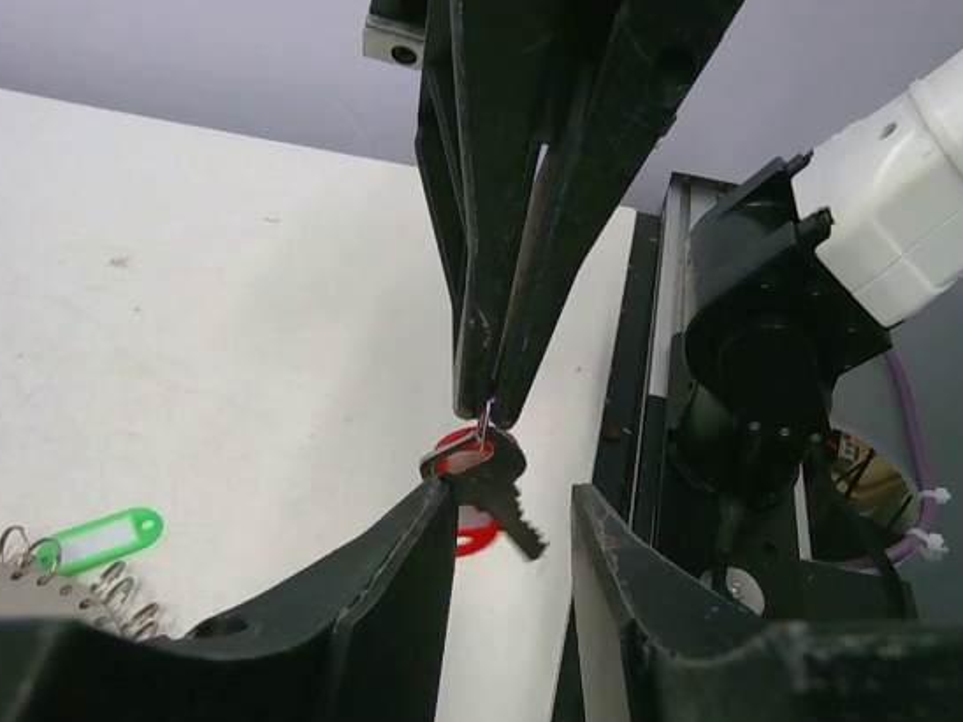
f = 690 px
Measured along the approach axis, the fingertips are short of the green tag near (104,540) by 6cm.
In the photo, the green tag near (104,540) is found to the left of the gripper.
